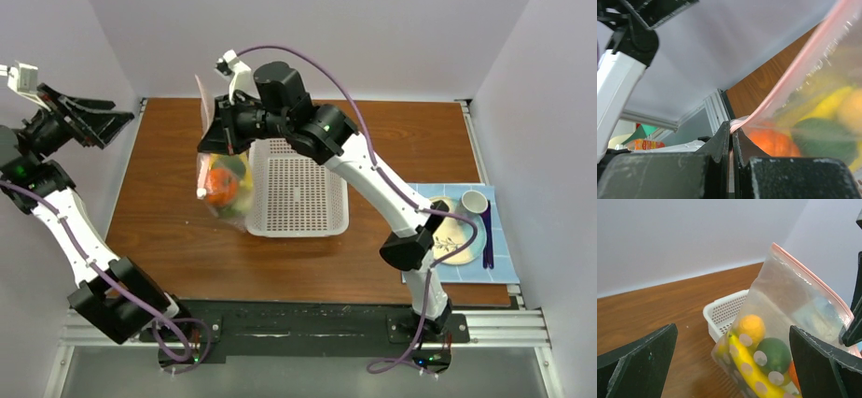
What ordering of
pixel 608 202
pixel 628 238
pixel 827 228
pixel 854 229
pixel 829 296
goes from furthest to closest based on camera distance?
pixel 827 228
pixel 854 229
pixel 628 238
pixel 608 202
pixel 829 296

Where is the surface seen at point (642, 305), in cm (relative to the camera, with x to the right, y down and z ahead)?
(-28.4, 2.2, 65.4)

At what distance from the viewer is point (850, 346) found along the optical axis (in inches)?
9.02

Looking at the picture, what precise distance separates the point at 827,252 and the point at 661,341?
104.2 cm

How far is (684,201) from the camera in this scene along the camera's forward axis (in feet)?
1.862

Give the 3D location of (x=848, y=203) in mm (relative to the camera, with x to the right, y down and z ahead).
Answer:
(542, -432, 837)

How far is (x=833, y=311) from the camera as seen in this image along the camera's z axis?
0.223 meters

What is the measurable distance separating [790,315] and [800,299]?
27mm

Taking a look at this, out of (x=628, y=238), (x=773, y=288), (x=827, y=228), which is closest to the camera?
(x=773, y=288)

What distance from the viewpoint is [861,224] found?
22.9cm

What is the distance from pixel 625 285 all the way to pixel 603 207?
26.4 centimetres

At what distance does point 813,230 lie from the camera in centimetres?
99.0

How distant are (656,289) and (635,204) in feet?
0.985

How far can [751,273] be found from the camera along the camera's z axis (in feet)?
3.192

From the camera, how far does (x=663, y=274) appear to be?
0.728 meters

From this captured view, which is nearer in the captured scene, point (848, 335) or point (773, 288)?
point (848, 335)

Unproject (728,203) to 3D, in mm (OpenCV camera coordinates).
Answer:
(-1, -330, 672)

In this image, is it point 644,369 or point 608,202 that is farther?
point 608,202

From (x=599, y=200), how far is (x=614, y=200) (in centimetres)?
2.9

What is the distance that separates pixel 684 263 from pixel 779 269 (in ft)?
1.856

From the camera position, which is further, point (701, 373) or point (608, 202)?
point (701, 373)

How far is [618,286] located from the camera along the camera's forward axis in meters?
0.647

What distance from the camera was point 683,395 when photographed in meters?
0.508
